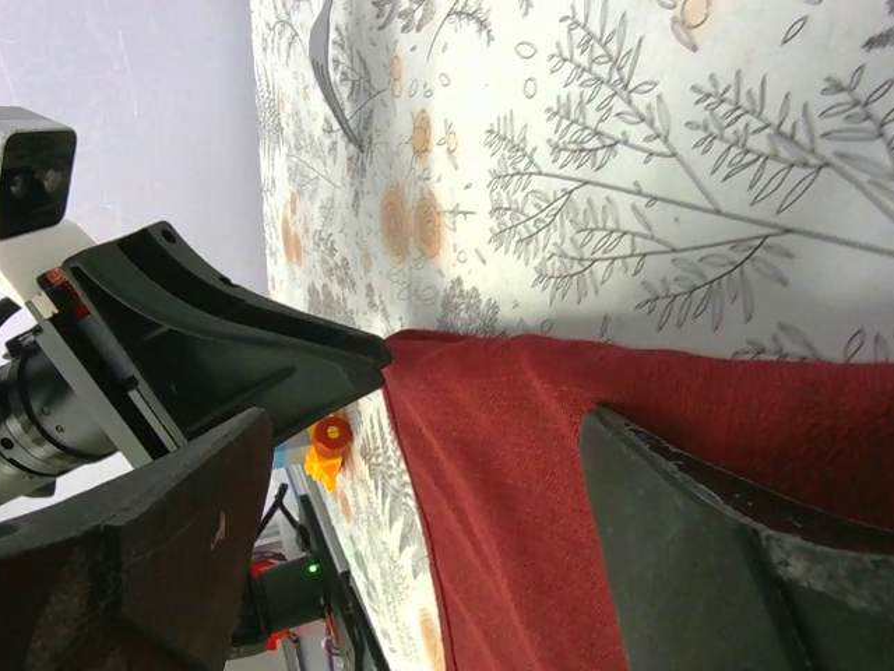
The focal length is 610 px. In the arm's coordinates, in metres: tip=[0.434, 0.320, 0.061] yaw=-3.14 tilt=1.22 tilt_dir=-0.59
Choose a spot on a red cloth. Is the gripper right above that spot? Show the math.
Red cloth: pixel (877, 439)
Going straight down, the gripper lands at: (570, 388)
Offset right in the picture ≈ 0.074 m
Offset up in the picture ≈ 0.018 m (measured parallel to the ground, though from here the point appears below the landing spot)
Picture right, in the arm's axes = (cos(yaw), sin(yaw)) = (cos(-3.14), sin(-3.14)) = (-1.000, -0.002)
Picture up, in the arm's axes = (-sin(yaw), cos(yaw)) = (0.002, -1.000)
Move = offset right × picture right + offset up × picture up = 0.074 × (-1.000, -0.002) + 0.018 × (0.002, -1.000) = (-0.074, -0.018) m
Target = tip + move = (0.434, 0.320) + (-0.074, -0.018) = (0.360, 0.302) m
Length of the move = √((-0.074)² + (-0.018)²) = 0.076 m
Lined up (within 0.02 m)? 0.076 ≥ 0.02, so no
